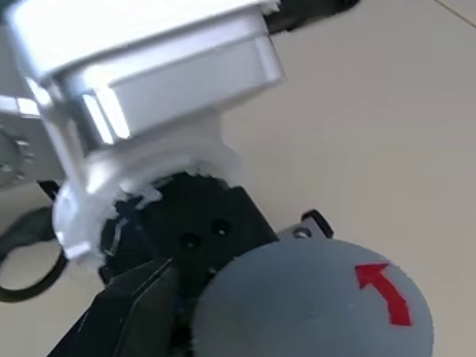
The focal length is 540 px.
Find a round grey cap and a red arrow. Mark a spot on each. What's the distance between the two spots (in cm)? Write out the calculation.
Round grey cap: pixel (313, 334), depth ≈ 10.9 cm
Red arrow: pixel (368, 273), depth ≈ 11.8 cm
Gap across the image ≈ 1.7 cm
Depth gap = 11.8 - 10.9 = 0.9 cm
Total distance = sqrt(gap across the image^2 + depth gap^2) = sqrt(1.7^2 + 0.9^2) = 1.9 cm
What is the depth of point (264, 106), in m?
0.548
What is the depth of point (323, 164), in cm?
47.9
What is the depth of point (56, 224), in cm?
16.1
